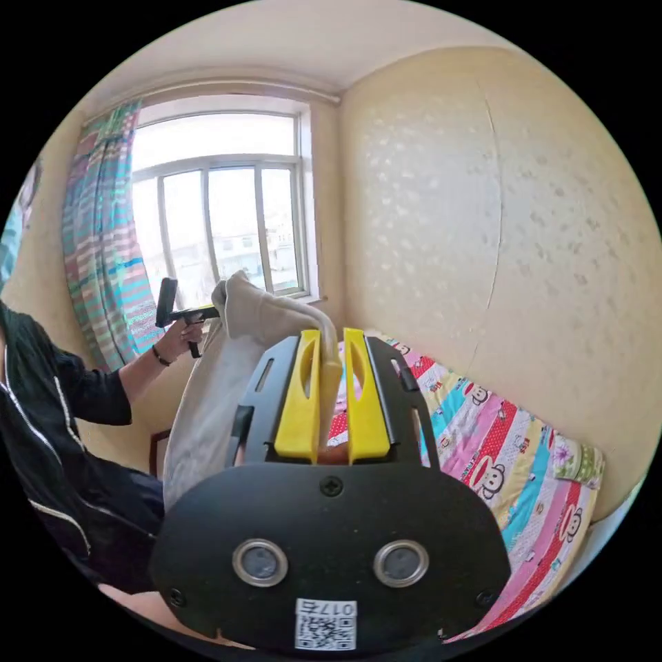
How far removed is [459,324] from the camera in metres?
1.119

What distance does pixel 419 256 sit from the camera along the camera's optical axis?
122.1 centimetres

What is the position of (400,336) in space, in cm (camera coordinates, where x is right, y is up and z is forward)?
(60.7, 0.5, 159.7)

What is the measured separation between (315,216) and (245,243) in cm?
70.4

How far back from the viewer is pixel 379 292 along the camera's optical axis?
1.653 meters

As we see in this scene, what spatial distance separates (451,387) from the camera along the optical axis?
111.3cm

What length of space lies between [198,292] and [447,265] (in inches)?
78.98

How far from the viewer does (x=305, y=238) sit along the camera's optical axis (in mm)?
1804

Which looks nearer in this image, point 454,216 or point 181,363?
point 454,216

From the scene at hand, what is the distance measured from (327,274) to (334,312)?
414mm

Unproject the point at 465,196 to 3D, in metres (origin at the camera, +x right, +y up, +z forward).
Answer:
(0.786, 0.817, 0.774)

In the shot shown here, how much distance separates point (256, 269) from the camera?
1745mm

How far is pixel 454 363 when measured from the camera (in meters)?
1.221

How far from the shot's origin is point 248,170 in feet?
4.301

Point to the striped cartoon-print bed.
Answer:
(510,441)

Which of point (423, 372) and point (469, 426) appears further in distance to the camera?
point (423, 372)

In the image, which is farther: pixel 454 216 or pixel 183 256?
pixel 183 256

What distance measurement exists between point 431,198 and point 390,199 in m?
0.355
